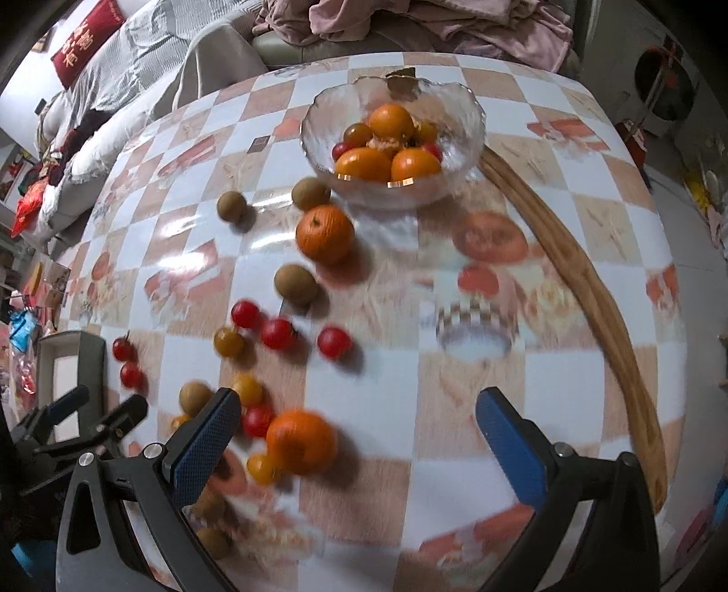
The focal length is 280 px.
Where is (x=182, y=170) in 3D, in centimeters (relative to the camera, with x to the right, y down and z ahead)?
(-20.6, -16.6, 25.2)

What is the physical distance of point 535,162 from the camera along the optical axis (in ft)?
0.58

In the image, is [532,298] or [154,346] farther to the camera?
[154,346]

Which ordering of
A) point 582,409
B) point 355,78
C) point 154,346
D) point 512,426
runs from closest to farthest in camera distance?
1. point 512,426
2. point 582,409
3. point 154,346
4. point 355,78

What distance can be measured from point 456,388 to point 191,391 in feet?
0.54

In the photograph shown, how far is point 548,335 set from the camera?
14.4 centimetres

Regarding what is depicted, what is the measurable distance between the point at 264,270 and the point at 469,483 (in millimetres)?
193

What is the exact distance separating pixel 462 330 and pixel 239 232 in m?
0.18

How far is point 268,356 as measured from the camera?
17.3cm

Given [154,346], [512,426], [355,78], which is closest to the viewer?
[512,426]

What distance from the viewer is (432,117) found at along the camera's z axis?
7.29 inches

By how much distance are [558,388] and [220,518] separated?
249mm

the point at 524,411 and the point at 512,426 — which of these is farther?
the point at 524,411

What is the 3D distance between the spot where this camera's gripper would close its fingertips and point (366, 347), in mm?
38

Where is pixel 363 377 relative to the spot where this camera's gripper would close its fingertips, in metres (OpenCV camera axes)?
(0.002, 0.002, 0.030)

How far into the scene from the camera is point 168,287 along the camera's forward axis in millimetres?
206

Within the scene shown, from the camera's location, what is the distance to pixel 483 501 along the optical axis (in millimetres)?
126

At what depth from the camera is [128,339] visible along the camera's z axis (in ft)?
0.66

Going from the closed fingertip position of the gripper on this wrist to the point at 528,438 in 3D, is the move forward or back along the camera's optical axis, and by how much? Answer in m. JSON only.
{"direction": "back", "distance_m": 0.059}

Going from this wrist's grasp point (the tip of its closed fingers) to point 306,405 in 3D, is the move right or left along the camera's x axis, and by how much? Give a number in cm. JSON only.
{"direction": "left", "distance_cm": 3.1}

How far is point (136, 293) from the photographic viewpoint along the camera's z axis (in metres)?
0.21

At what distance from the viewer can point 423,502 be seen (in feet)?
0.44

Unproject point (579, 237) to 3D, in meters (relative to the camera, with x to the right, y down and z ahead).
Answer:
(0.166, -0.056, 0.155)

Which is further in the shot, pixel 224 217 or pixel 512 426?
pixel 224 217

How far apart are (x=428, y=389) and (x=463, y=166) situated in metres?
0.13

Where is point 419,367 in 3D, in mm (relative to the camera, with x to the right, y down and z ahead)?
(36, 32, 155)

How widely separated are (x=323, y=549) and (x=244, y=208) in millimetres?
254
